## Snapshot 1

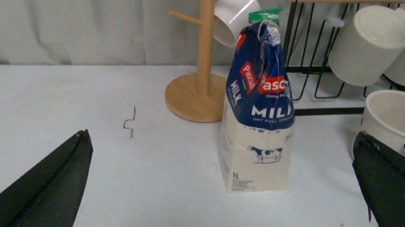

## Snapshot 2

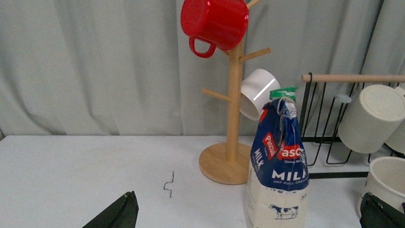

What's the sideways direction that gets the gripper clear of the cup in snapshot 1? left
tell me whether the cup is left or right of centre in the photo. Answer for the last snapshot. right
